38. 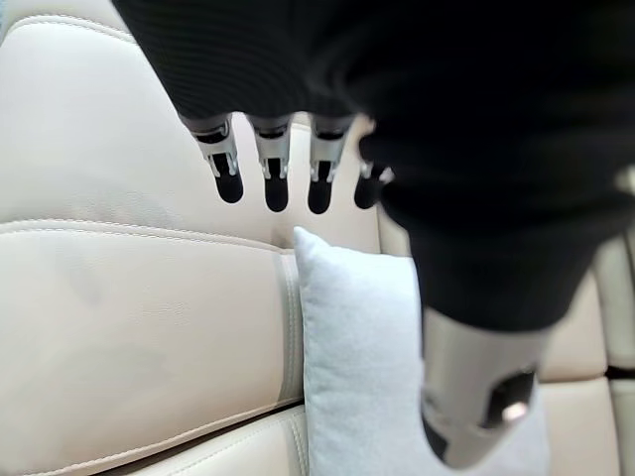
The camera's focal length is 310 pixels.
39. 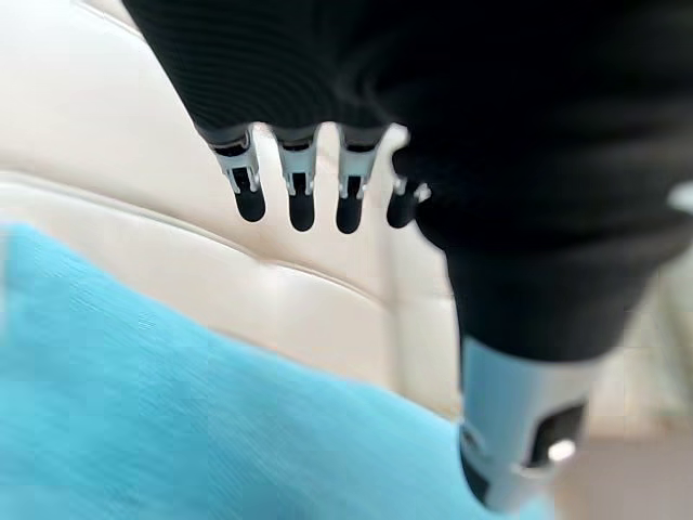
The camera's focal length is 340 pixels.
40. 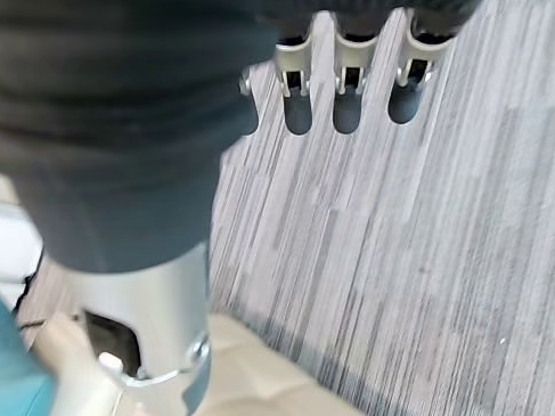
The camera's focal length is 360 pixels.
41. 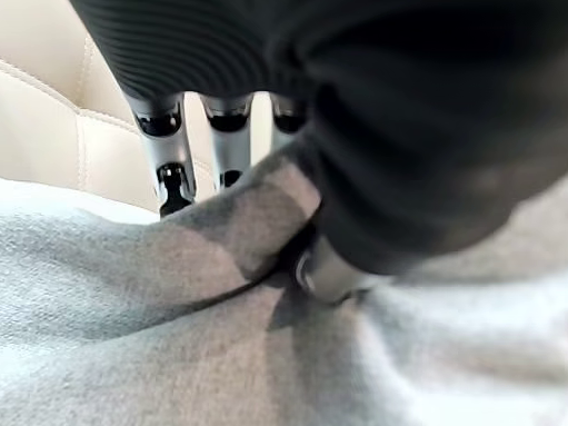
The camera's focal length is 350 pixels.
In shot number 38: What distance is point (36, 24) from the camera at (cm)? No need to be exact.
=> approx. 27 centimeters
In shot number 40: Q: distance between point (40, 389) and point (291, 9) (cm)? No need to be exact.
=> approx. 68 centimeters
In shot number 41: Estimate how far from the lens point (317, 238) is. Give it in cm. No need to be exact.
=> approx. 9 centimeters
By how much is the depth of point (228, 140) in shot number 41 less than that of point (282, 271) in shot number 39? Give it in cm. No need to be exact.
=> 27 centimeters
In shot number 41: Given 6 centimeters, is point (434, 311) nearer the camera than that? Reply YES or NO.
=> NO
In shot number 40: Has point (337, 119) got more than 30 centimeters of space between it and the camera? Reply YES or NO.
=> NO
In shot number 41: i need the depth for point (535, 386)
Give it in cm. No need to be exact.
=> approx. 12 centimeters
